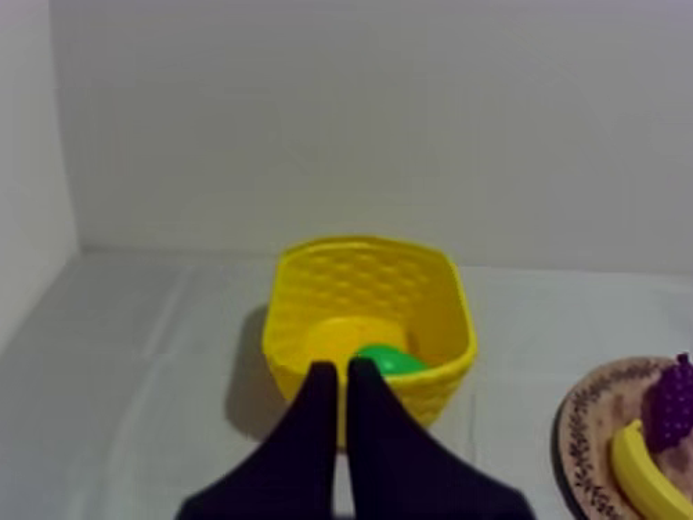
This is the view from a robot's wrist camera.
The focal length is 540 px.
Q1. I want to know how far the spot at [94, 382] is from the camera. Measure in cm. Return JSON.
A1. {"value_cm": 55}

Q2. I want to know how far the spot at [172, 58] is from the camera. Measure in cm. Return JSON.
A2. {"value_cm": 65}

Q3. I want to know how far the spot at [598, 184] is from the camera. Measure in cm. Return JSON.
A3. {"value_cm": 72}

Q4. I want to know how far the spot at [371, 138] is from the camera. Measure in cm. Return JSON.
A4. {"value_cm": 70}

